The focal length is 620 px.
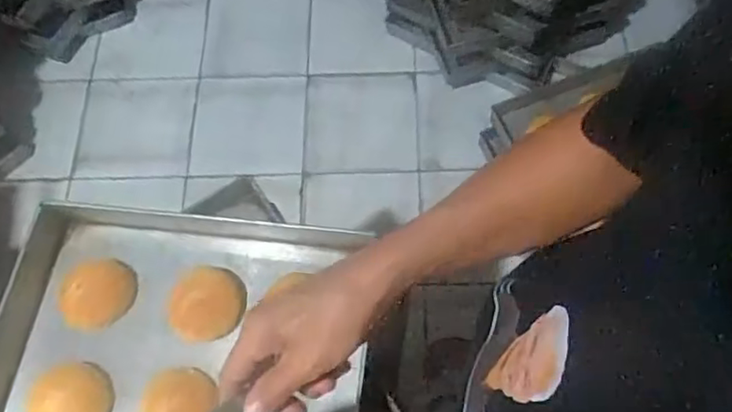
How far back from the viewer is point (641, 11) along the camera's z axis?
168.3 cm

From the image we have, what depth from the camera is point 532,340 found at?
38.4 centimetres

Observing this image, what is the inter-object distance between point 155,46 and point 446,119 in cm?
88.9

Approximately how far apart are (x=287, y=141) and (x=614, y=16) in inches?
39.01

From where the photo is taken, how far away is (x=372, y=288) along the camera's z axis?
44.2 centimetres

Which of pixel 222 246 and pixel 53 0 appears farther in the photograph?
pixel 53 0

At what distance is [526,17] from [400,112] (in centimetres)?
44.1

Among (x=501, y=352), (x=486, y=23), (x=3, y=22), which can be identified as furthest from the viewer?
(x=3, y=22)

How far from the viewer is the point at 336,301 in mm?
440

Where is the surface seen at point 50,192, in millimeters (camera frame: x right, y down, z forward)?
(-864, -40, 1753)

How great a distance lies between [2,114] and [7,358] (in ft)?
3.31

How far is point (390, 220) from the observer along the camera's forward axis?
1.61 m

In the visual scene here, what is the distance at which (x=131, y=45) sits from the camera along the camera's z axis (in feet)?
6.04

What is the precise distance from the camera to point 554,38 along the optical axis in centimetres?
155.3

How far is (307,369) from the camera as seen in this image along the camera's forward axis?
445mm

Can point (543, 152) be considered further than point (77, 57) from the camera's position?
No

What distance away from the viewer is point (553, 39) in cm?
156.5

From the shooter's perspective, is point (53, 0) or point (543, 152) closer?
point (543, 152)

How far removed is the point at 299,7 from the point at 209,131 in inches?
18.45

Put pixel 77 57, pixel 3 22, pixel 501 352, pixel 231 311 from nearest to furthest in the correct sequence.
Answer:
1. pixel 501 352
2. pixel 231 311
3. pixel 3 22
4. pixel 77 57

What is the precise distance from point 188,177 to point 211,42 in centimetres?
44.2

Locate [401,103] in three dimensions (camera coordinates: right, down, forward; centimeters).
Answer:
(10.3, -29.3, 174.1)

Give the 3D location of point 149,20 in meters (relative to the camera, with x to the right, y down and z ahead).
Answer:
(-0.649, -0.563, 1.881)
